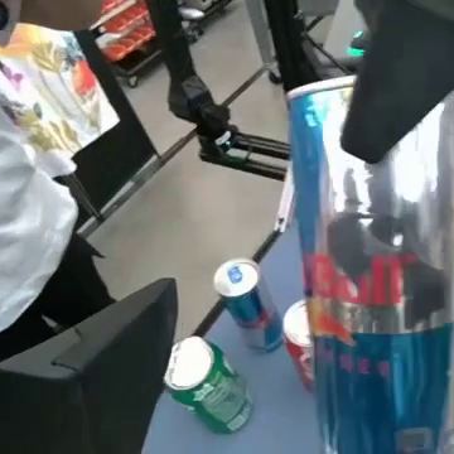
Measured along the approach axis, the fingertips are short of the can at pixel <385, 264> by 10 mm.
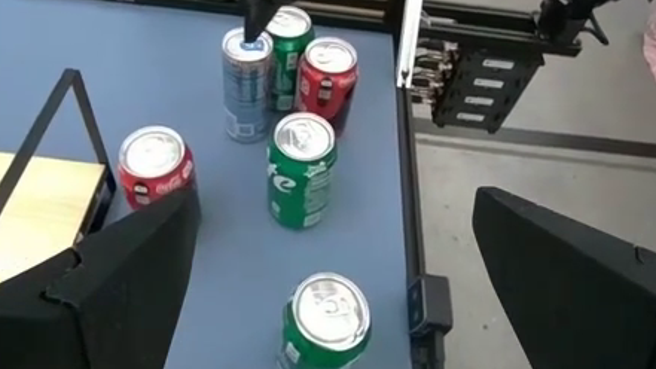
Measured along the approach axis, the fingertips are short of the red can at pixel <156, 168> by 270 mm.
